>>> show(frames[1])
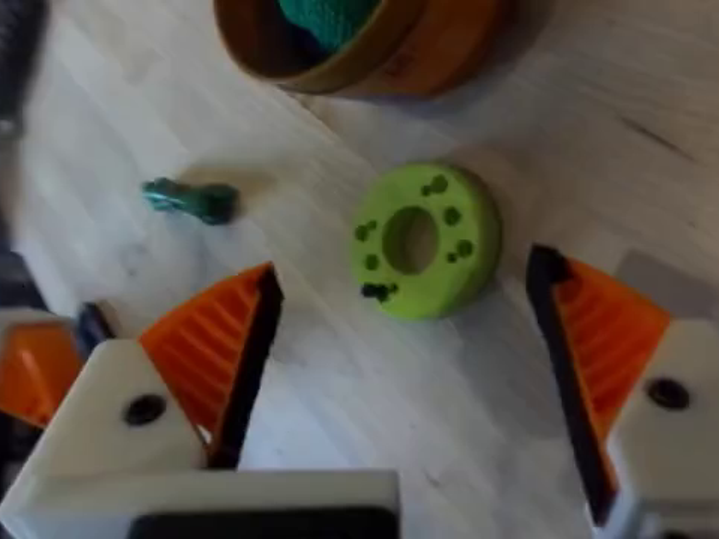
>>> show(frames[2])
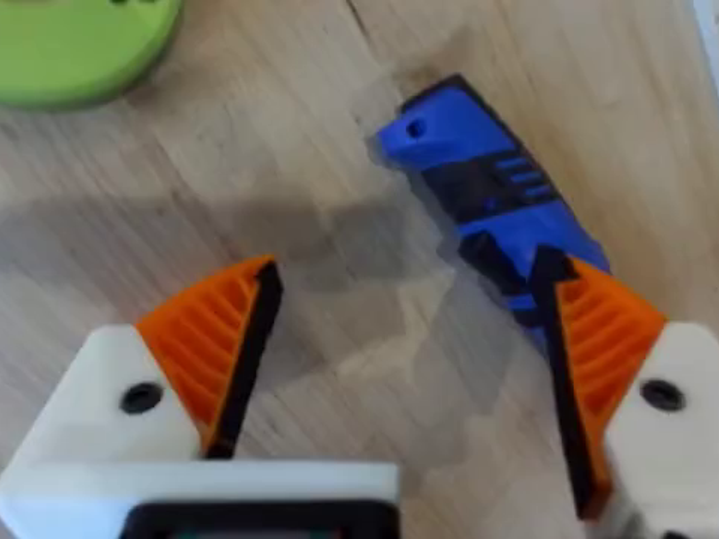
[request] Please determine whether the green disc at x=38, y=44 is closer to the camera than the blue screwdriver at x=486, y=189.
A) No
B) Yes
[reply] B
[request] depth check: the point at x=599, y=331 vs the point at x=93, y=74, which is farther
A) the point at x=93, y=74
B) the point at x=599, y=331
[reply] A
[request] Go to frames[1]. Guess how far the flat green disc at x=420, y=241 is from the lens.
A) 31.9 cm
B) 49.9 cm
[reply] A
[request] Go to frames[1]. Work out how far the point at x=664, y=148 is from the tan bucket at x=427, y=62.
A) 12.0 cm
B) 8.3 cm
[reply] A
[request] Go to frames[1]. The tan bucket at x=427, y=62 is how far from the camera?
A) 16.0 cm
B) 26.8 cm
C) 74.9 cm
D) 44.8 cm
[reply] B
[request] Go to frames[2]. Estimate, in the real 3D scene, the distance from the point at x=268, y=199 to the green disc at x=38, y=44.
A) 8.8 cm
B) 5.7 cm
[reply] A
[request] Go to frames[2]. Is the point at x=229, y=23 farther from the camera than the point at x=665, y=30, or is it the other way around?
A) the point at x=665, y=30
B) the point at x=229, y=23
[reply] A
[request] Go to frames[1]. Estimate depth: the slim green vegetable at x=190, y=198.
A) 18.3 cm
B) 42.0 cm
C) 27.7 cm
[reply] B
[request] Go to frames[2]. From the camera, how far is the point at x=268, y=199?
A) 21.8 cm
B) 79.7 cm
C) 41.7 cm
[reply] A
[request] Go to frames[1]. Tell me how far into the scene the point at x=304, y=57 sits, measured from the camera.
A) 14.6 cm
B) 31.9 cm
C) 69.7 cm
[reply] B
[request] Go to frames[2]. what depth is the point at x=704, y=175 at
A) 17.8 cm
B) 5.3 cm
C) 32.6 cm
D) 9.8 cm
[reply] C
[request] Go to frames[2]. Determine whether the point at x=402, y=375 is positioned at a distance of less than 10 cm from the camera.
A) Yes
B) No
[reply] B
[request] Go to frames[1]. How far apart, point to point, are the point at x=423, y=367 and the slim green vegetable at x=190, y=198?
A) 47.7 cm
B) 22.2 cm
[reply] B
